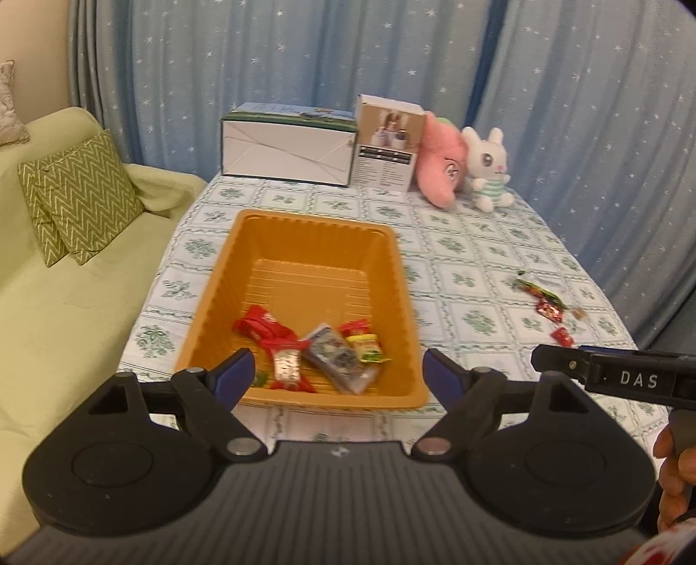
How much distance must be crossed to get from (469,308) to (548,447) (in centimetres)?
41.5

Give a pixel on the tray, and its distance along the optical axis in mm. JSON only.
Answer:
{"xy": [401, 277], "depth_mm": 373}

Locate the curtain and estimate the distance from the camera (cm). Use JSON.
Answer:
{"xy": [305, 55], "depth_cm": 79.1}

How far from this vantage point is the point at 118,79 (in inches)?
34.97

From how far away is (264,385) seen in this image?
30.9 centimetres

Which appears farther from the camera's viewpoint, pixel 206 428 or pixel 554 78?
pixel 554 78

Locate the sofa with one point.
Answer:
(56, 313)

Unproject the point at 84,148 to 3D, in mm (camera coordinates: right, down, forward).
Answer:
(-894, -444, 808)

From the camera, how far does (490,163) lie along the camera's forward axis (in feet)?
2.040

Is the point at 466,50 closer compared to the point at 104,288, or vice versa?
the point at 466,50

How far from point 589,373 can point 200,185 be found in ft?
3.693

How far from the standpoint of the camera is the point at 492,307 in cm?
44.8

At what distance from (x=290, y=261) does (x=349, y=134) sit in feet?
0.994

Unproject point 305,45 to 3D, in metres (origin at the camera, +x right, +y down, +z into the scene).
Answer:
(-0.100, -0.665, 0.769)

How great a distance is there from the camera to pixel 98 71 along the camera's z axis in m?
0.839

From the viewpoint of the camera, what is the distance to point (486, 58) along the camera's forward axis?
0.655 meters

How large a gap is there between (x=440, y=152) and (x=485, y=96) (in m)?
0.273

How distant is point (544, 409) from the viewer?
0.065 metres

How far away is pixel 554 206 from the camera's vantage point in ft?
2.965

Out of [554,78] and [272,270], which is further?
[554,78]
